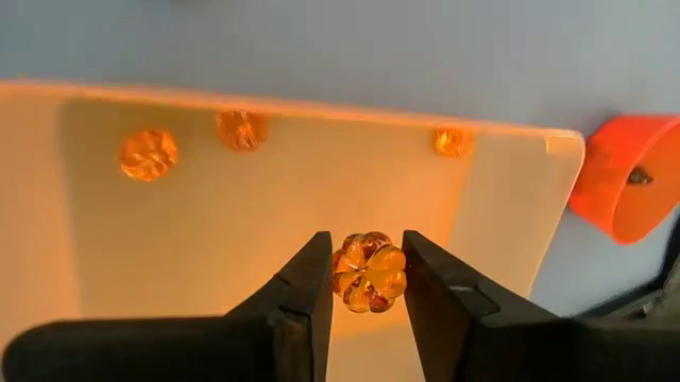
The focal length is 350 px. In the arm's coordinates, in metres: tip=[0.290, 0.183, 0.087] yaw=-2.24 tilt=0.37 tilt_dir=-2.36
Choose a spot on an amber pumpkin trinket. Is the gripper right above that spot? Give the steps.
Amber pumpkin trinket: pixel (370, 272)
Spot straight below the gripper: (371, 248)
Gap right in the image ~ -0.009 m
Gap up in the image ~ 0.005 m (measured in the arm's xy plane; from this camera angle, the point appears below the landing spot)
Image right, in the arm's axes = (cos(yaw), sin(yaw)) = (cos(-2.24), sin(-2.24)) = (-0.620, -0.784)
Image up, in the arm's axes = (-sin(yaw), cos(yaw)) = (0.784, -0.620)
Move = gap right * image right + gap up * image up = -0.009 * (-0.620, -0.784) + 0.005 * (0.784, -0.620) = (0.009, 0.004) m
Target = tip + move = (0.290, 0.183) + (0.009, 0.004) = (0.299, 0.187) m
Length of the move = sqrt(0.009**2 + 0.004**2) = 0.010 m
Lined up (within 0.02 m)? 0.010 < 0.02, so yes
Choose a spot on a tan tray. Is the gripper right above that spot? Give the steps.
Tan tray: pixel (266, 191)
Spot straight below the gripper: (371, 248)
Gap right in the image ~ -0.018 m
Gap up in the image ~ -0.016 m (measured in the arm's xy plane; from this camera angle, the point appears above the landing spot)
Image right, in the arm's axes = (cos(yaw), sin(yaw)) = (cos(-2.24), sin(-2.24)) = (-0.620, -0.784)
Image up, in the arm's axes = (-sin(yaw), cos(yaw)) = (0.784, -0.620)
Move = gap right * image right + gap up * image up = -0.018 * (-0.620, -0.784) + (-0.016) * (0.784, -0.620) = (-0.001, 0.024) m
Target = tip + move = (0.290, 0.183) + (-0.001, 0.024) = (0.289, 0.207) m
Length of the move = sqrt((-0.001)**2 + 0.024**2) = 0.024 m
Lined up (within 0.02 m)? 0.024 >= 0.02, so no
